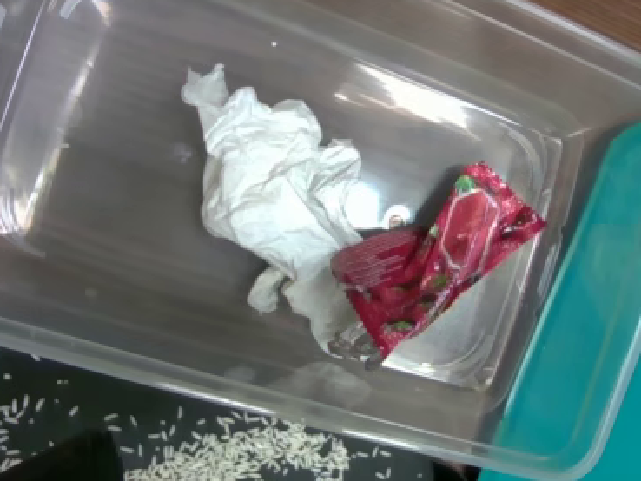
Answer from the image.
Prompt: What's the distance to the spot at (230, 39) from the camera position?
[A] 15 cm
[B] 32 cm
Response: B

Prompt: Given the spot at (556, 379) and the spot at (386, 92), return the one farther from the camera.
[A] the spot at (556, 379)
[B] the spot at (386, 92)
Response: B

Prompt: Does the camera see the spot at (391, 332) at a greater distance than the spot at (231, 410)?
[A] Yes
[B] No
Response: B

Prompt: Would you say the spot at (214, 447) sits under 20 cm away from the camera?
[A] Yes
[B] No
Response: B

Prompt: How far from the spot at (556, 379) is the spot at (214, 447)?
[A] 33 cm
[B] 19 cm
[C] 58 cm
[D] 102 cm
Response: B

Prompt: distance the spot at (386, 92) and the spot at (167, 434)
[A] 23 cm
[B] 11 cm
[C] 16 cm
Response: A

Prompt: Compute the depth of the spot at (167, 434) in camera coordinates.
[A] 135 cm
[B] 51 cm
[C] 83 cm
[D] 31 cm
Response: D

